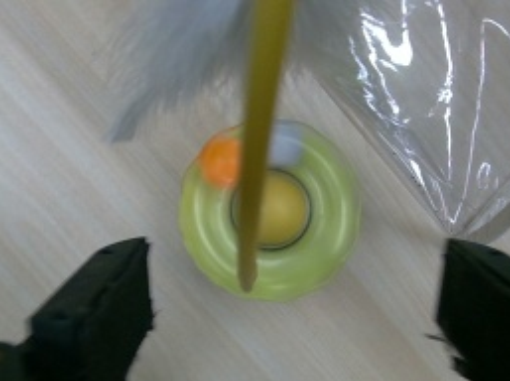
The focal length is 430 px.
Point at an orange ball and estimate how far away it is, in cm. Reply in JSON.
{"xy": [221, 149], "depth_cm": 18.8}
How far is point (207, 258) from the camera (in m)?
0.200
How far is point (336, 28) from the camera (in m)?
0.244
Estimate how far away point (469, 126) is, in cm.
26.1
